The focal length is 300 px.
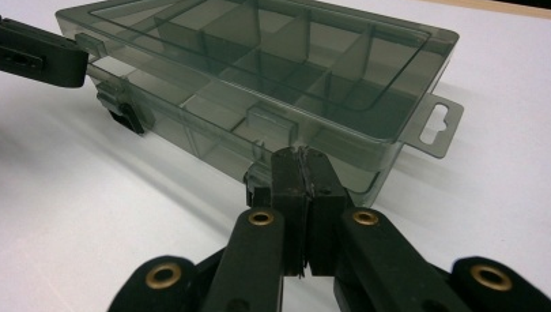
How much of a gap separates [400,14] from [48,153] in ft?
1.054

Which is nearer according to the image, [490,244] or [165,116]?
[490,244]

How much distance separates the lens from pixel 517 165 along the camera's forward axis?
0.539ft

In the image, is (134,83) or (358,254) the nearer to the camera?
(358,254)

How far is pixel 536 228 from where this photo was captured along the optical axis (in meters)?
0.140

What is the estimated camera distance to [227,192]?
160mm

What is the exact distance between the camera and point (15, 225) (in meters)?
0.151

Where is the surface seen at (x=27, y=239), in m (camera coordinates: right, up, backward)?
(-0.124, -0.042, -0.146)

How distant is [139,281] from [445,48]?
0.186 metres

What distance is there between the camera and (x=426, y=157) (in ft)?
0.562

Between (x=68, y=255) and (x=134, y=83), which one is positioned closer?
(x=68, y=255)

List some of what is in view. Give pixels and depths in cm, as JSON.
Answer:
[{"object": "box", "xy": [270, 52], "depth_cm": 18.8}]

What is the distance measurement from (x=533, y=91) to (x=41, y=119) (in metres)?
0.346

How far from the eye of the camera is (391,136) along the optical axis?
0.371 feet

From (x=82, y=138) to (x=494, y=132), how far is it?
0.861ft

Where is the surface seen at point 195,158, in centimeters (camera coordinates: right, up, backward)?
(-4.8, -0.2, -17.7)

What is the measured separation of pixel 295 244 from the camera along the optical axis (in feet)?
0.253

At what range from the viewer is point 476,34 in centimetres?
25.7
